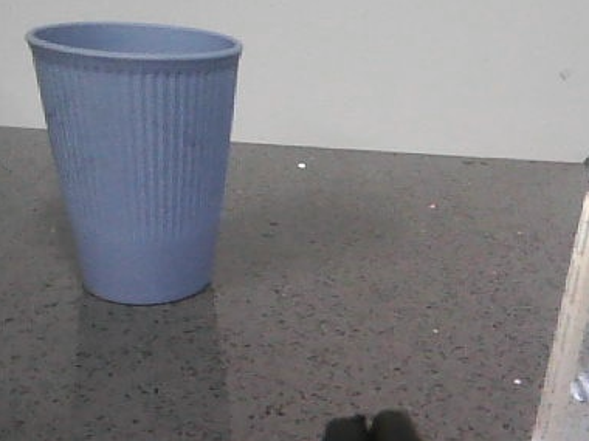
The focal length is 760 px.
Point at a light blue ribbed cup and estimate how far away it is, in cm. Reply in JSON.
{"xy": [137, 95], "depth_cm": 27.7}
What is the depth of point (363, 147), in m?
0.583
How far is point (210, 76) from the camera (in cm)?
28.9
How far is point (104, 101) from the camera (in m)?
0.278
